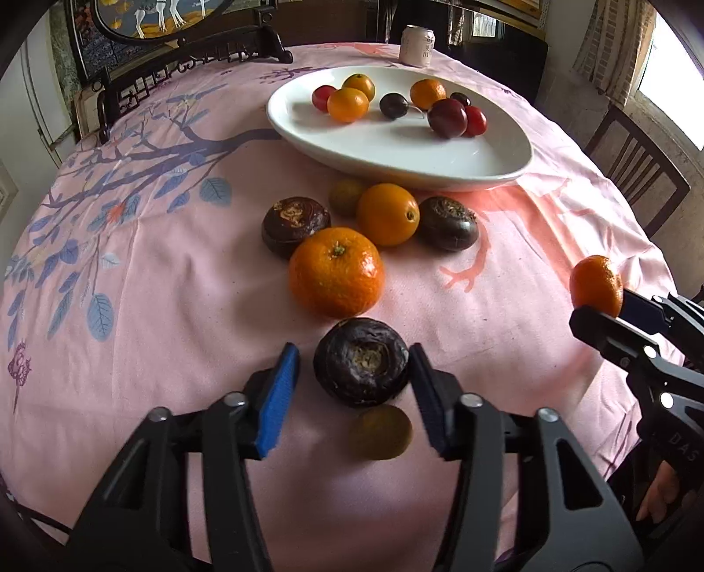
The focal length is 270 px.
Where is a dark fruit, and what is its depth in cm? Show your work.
Pixel: (360, 360)
Endpoints: (313, 362), (406, 362)
Apparent size = 406 - 313 = 93 px
Actual size ≈ 3.8 cm
Distance = focal length * actual size / apparent size = 270 * 3.8 / 93 = 11.0 cm
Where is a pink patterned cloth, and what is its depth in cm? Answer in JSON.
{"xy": [145, 292], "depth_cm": 13.3}
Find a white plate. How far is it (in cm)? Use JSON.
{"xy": [401, 152], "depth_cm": 20.4}
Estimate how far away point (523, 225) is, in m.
0.179
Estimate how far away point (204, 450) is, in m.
0.051
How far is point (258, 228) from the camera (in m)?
0.162
